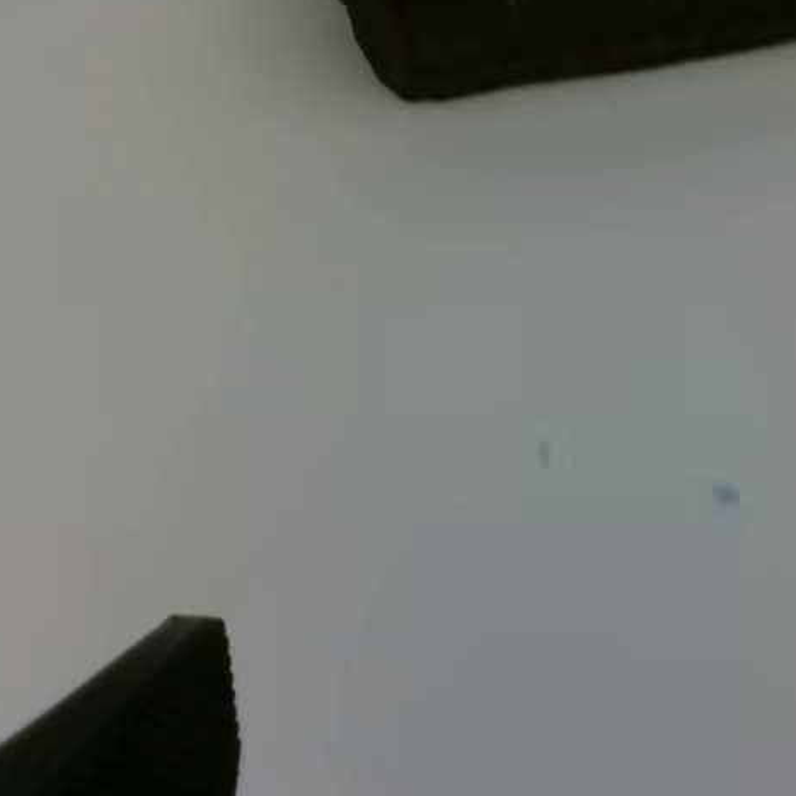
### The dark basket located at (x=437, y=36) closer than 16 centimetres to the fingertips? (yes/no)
No.

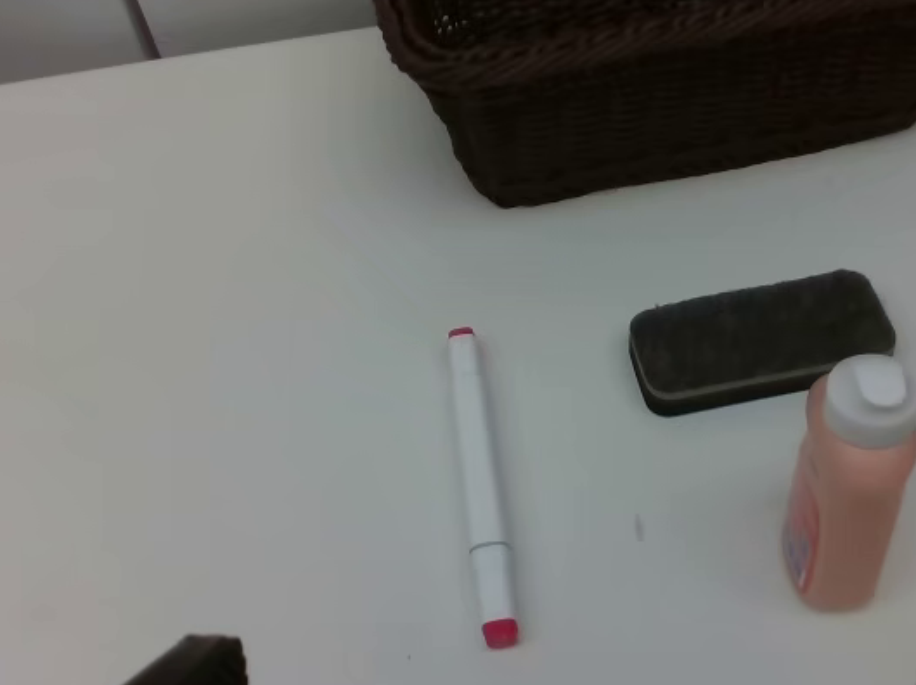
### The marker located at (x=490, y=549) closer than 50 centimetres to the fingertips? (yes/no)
Yes.

